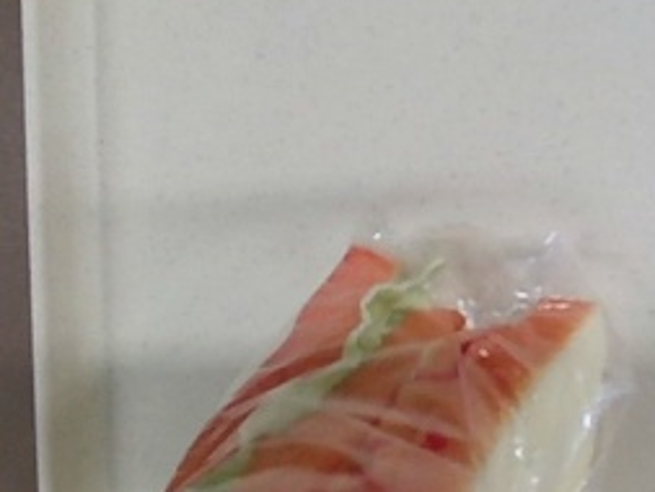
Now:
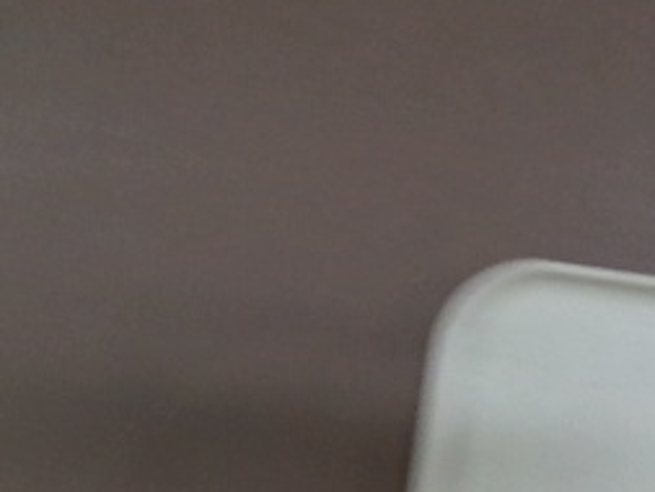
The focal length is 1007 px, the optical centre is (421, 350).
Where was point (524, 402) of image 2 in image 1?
[184, 49]
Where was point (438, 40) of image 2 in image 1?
out of view
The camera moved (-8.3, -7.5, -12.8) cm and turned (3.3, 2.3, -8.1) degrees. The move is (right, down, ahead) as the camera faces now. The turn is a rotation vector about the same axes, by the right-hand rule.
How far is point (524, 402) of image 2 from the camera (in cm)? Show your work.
Same point in image 1: (184, 49)
Lens distortion: small
Corrected for the turn = (184, 49) rotated by (-3.3, -2.3, 8.1) degrees = (186, 76)
Shift in x = 186 - 524 = -338 px
Pixels from centre = 186 - 421 = -235 px
Depth = (focal length × move right - pixels from centre × move ahead) / shift = (1007 × (-8.3) - (-235) × (-12.8)) / (-338) = (-8358.1 - 3008) / (-338) = -11366.1 / (-338) = 33.6 cm
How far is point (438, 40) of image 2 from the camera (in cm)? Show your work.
Same point in image 1: out of view, so can't triangulate
Depth ≈ 34.5 cm
